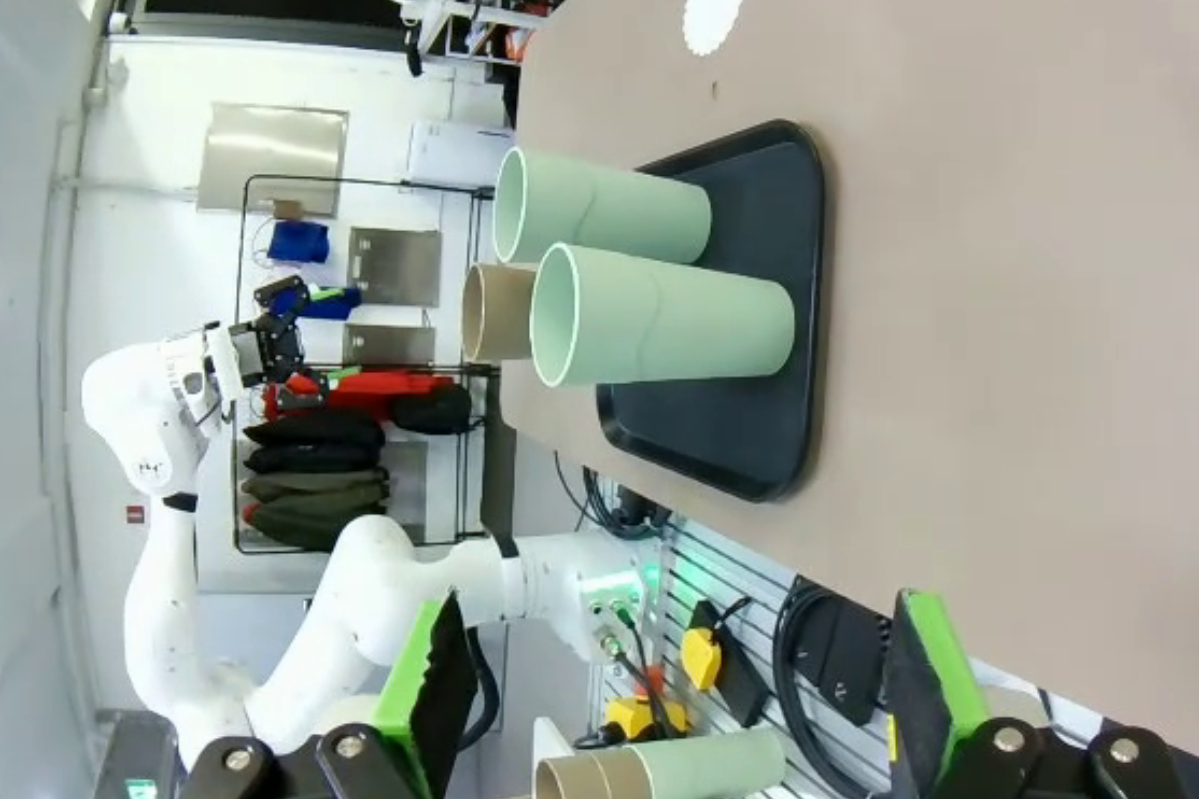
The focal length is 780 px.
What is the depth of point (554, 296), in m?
0.50
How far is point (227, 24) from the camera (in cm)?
360.4
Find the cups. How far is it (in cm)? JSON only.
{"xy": [668, 324], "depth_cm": 46.2}
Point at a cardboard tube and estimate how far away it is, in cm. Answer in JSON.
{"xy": [593, 793], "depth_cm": 65.0}
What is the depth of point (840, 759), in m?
0.67
